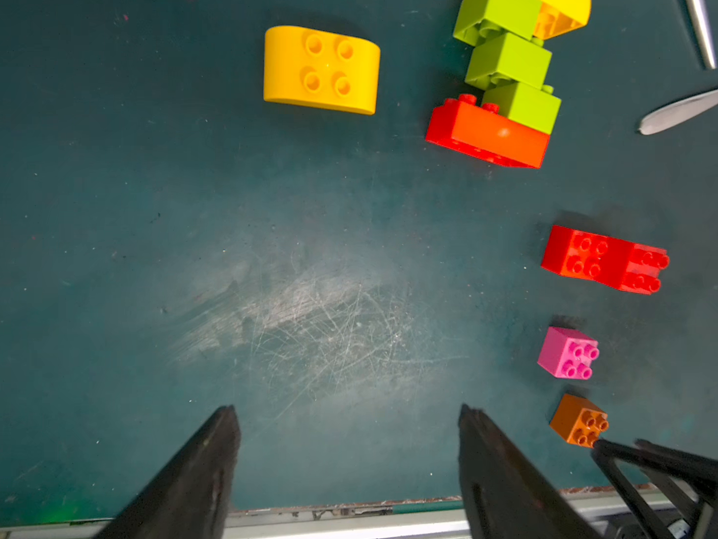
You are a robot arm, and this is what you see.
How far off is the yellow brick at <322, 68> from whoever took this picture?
16.7 cm.
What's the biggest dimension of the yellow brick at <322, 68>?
6.0 cm.
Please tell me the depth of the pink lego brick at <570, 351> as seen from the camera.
25.6 cm.
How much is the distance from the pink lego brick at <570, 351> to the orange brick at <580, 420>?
7.1 cm.
